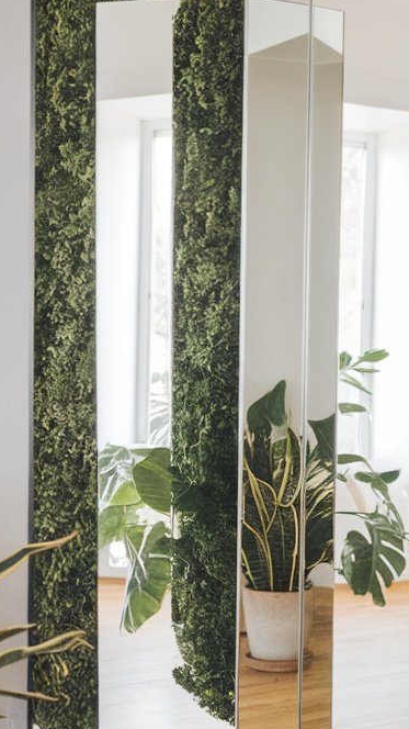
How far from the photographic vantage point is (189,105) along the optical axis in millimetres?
2766

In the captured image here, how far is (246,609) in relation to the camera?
2854 millimetres

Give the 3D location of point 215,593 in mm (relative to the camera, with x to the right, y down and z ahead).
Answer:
(27, 559, 2844)

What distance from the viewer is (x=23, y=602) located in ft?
9.79

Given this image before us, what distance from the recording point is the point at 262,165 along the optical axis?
2.83 metres

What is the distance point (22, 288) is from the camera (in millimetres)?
2971

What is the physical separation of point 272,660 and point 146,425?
26.3 inches

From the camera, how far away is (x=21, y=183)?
2.97 metres

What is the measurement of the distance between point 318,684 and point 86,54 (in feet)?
5.16

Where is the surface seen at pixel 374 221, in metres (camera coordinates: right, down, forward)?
(0.39, -0.33, 2.68)

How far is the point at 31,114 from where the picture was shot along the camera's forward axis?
2601mm

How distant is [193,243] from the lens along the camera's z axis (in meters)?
2.79

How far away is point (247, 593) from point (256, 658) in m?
0.16

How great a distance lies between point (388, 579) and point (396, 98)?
3.55 ft

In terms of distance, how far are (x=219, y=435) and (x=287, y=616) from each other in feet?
1.57

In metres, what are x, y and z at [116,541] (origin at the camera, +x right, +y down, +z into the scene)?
(-0.20, 0.41, 2.70)

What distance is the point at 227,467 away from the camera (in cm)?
283

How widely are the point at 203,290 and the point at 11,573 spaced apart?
87cm
